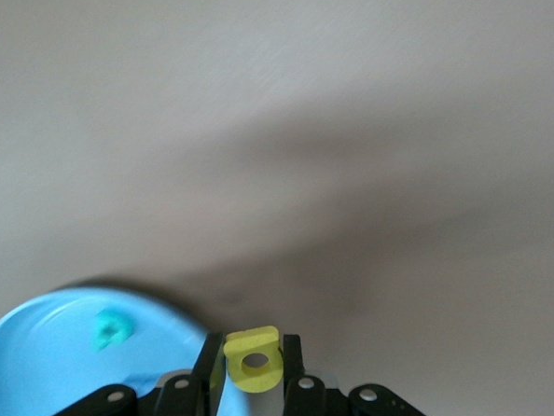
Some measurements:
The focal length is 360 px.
How far into the scene is point 156,46, counting from the camera? Answer in mm.
Answer: 208 millimeters
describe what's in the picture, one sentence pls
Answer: A black gripper holds a yellow piece with a hole in it over a plain pale surface, next to a round blue dish with a small teal piece in it.
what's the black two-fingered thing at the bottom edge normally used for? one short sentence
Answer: It's used to grip and move objects.
how far between point 156,46 and point 164,142
Answer in mm.
Answer: 54 millimeters
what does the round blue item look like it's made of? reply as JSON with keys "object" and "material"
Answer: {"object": "round blue item", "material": "plastic"}
How much distance separates the camera from the blue plate located at 39,372? Answer in mm.
Answer: 267 millimeters
Give the 3D distance separating the blue plate located at 39,372 and point 173,246. Answer in mm.
Answer: 150 millimeters
